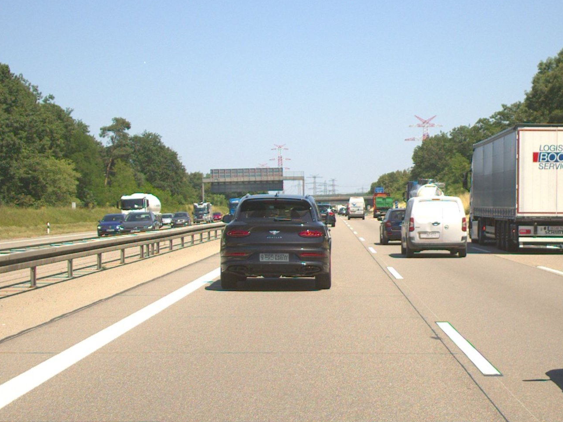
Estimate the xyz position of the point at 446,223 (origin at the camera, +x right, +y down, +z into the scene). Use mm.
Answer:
(4650, 367, 42325)

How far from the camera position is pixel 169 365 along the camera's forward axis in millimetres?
14319

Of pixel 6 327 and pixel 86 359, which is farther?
pixel 6 327

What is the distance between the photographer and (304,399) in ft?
38.8

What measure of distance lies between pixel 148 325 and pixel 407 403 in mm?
7970

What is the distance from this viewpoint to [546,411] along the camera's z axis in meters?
11.1

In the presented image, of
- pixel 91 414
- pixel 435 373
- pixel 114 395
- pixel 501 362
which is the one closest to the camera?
pixel 91 414

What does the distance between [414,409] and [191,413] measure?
1.68 metres

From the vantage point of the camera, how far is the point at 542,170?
150ft

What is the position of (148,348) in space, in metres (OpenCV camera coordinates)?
(-1.41, 1.45, 16.02)

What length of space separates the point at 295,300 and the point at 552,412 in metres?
13.2

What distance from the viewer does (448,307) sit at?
2266cm

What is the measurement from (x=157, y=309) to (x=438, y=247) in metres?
21.5

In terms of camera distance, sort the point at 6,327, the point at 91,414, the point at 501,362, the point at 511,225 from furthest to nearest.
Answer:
the point at 511,225
the point at 6,327
the point at 501,362
the point at 91,414

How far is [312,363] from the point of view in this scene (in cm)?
1450

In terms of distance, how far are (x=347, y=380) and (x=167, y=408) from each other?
7.41ft

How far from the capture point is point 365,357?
1511 cm

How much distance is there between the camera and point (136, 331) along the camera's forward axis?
1822 centimetres

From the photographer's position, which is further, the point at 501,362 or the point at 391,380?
the point at 501,362

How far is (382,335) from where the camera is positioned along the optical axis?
17.6 m

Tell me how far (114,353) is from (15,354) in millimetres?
1019

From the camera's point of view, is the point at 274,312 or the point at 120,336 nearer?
the point at 120,336

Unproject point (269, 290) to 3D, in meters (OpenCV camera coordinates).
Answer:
(-0.22, 1.41, 26.97)
